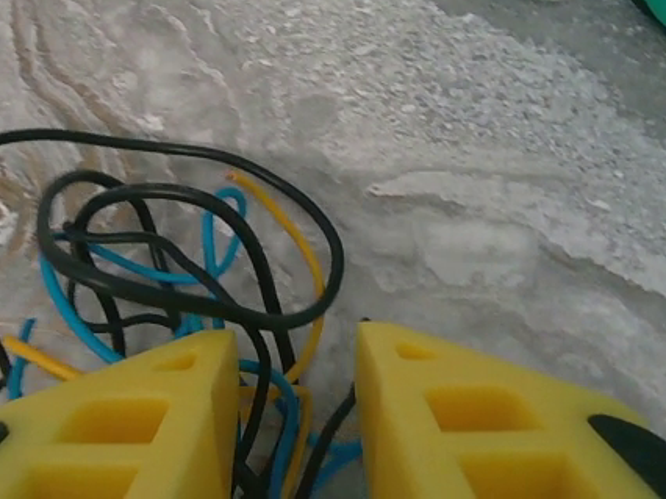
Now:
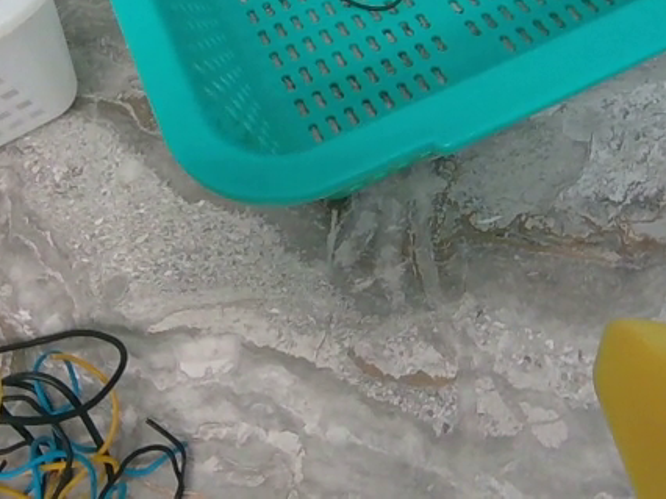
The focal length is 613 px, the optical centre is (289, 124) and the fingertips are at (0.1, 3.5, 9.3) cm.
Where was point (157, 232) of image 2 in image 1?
[391, 45]
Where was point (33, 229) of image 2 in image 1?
[184, 3]
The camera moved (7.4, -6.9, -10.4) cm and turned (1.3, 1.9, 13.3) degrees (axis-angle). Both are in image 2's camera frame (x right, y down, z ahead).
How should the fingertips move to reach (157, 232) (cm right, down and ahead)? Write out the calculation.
Same point in image 1: (391, 45)
Lens distortion: small
Without the rotation = (391, 45) rotated by (-1.3, -1.9, -13.3) degrees = (351, 40)
Shift in x = 351 − 157 = 194 px
Pixels from centre = 351 − 289 = 62 px
Depth = (focal length × move right − pixels from centre × move ahead) / shift = (613 × 7.4 − 62 × (-10.4)) / 194 = (4536.2 − (-644.8)) / 194 = 5181 / 194 = 26.7 cm
Right of the camera = (x − centre x) × depth / focal length = (157 − 289) × 26.7 / 613 = -5.7 cm
Down from the camera = (y − centre y) × depth / focal length = (232 − 124) × 26.7 / 613 = 4.7 cm
Offset = (right, down, depth) − fingertips = (-5.7, 4.7, 26.7) − (0.1, 3.5, 9.3) = (-5.8, 1.2, 17.4) cm
Between the fingers? no
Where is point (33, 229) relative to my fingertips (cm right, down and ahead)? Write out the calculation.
Same point in image 1: (184, 3)
Lens distortion: small
Without the rotation = (184, 3) rotated by (-1.3, -1.9, -13.3) degrees = (140, 46)
Shift in y = 46 − 229 = -183 px
Pixels from centre = 46 − 124 = -78 px
Depth = (focal length × move down − pixels from centre × move ahead) / shift = (613 × (-6.9) − (-78) × (-10.4)) / (-183) = (-4229.7 − 811.2) / (-183) = -5040.9 / (-183) = 27.5 cm
Right of the camera = (x − centre x) × depth / focal length = (33 − 289) × 27.5 / 613 = -11.5 cm
Down from the camera = (y − centre y) × depth / focal length = (229 − 124) × 27.5 / 613 = 4.7 cm
Offset = (right, down, depth) − fingertips = (-11.5, 4.7, 27.5) − (0.1, 3.5, 9.3) = (-11.6, 1.2, 18.2) cm
Between the fingers? no
